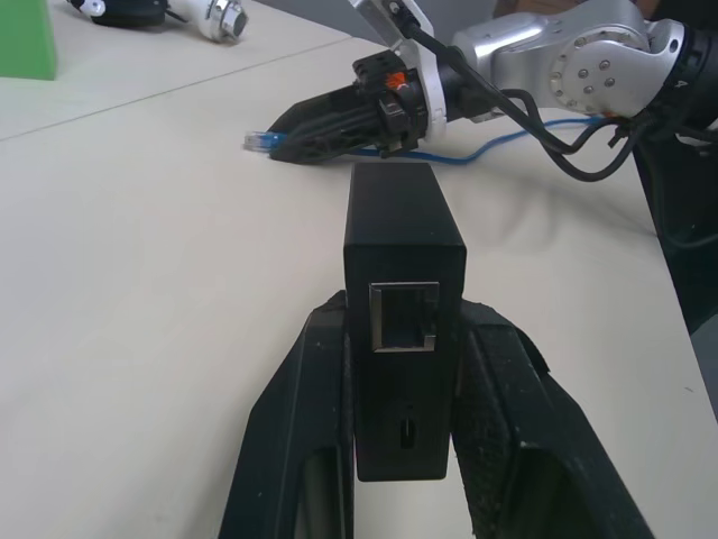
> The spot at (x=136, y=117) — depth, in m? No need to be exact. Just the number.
0.31
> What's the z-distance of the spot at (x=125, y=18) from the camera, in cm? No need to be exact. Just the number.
42
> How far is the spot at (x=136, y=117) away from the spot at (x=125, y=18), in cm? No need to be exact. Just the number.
18
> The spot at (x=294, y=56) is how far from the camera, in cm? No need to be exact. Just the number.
48
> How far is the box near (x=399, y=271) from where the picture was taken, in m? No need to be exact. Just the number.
0.07
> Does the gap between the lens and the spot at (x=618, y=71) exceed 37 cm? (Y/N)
N
